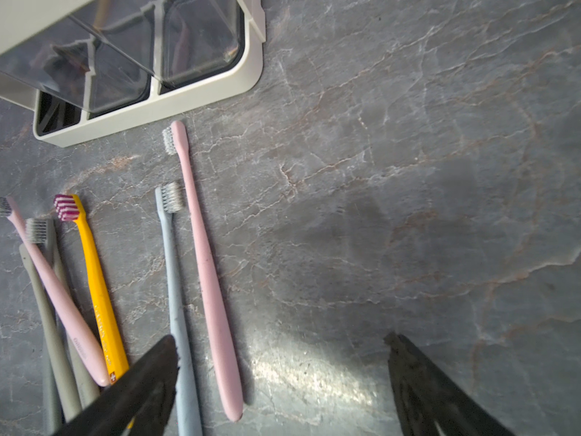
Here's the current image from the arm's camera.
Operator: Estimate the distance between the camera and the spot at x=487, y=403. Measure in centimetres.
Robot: around 11.2 centimetres
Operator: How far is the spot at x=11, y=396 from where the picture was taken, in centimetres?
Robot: around 22.0 centimetres
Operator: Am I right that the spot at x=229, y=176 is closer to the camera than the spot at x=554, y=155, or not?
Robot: nope
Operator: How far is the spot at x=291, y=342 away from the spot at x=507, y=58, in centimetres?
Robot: around 17.4 centimetres
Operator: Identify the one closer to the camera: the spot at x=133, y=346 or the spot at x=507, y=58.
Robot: the spot at x=507, y=58
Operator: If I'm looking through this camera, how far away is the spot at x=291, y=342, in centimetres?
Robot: around 14.1 centimetres
